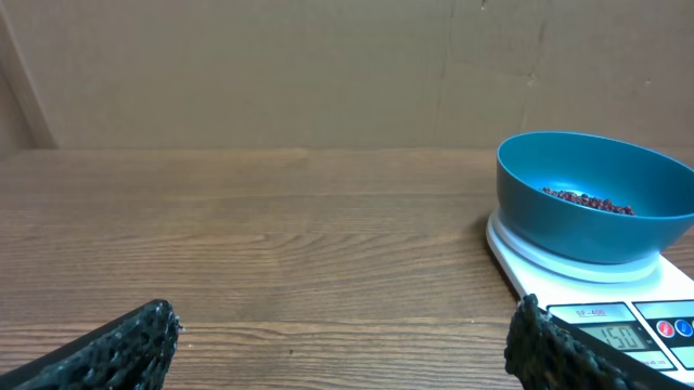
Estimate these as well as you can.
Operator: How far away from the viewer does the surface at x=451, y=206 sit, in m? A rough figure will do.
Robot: Its depth is about 0.45 metres.
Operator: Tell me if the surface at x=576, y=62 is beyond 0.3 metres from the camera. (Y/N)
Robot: Y
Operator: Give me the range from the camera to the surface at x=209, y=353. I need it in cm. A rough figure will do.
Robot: Depth: 27 centimetres.
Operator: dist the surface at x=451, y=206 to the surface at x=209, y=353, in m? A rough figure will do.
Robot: Looks like 0.32 metres.
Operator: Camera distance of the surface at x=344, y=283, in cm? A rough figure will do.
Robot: Approximately 34 centimetres.
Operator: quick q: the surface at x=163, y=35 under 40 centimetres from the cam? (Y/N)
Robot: N
